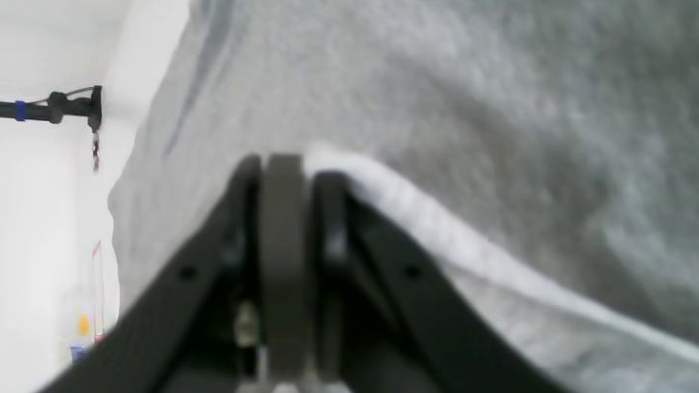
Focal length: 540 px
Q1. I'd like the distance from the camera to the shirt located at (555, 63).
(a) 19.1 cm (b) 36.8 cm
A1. a

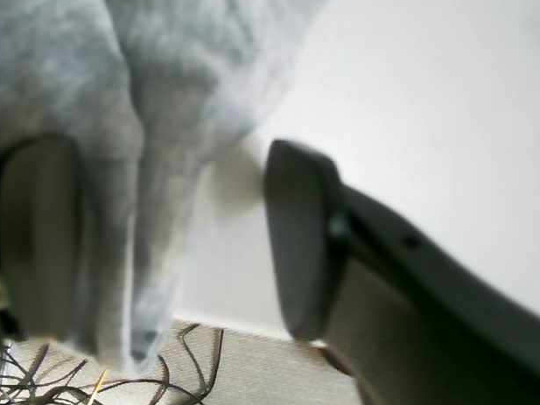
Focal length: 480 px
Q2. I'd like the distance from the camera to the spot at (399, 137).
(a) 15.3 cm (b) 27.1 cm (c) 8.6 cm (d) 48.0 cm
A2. a

